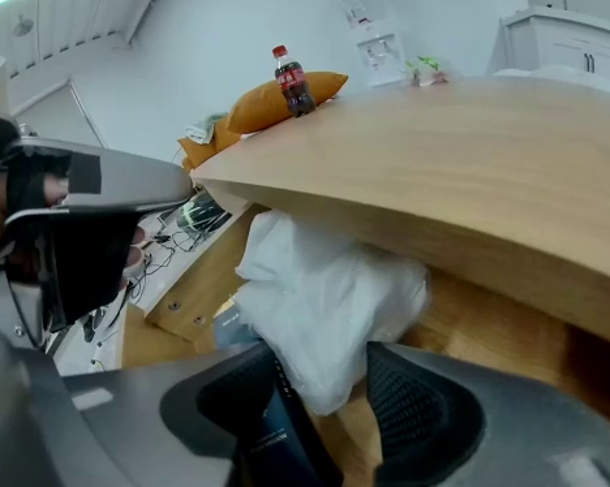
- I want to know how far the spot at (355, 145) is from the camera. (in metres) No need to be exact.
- 0.09 metres
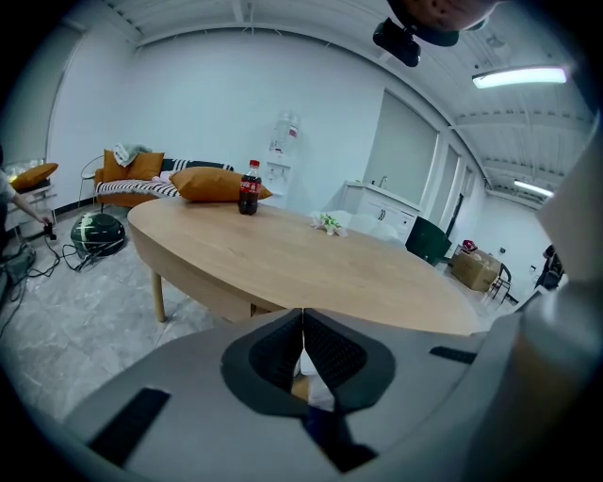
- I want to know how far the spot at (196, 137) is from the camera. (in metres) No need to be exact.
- 1.24 metres
